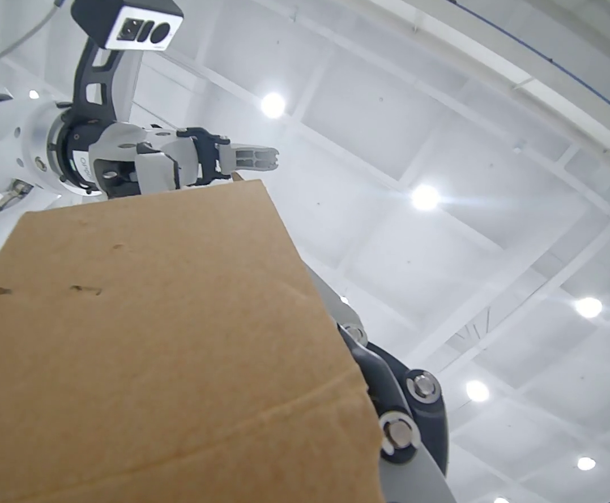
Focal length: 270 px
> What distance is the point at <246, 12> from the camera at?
487cm.
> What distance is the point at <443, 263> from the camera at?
554cm.
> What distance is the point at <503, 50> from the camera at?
326cm.
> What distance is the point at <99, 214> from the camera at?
7cm.
